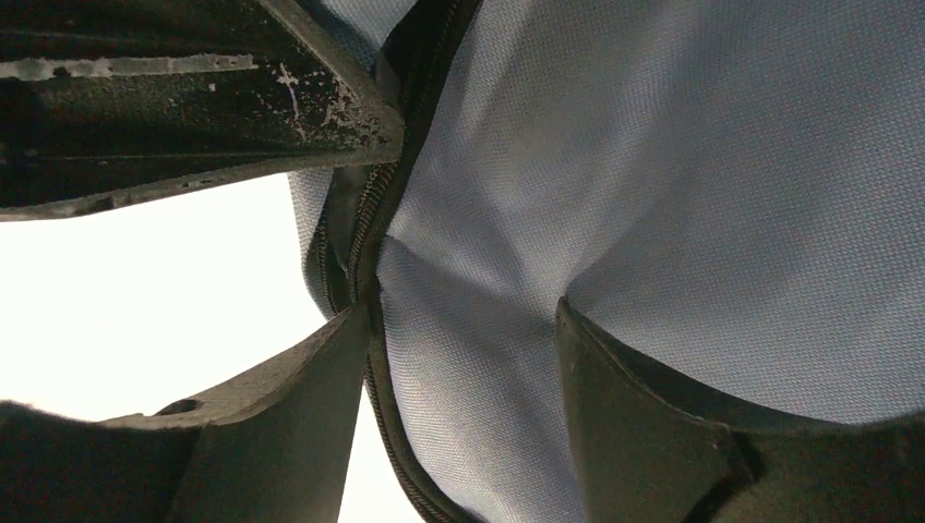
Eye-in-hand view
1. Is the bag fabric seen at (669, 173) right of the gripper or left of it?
right
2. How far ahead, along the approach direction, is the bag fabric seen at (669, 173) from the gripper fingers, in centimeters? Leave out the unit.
1.4
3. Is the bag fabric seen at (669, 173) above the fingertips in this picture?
yes
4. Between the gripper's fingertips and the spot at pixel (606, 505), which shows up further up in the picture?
the gripper's fingertips
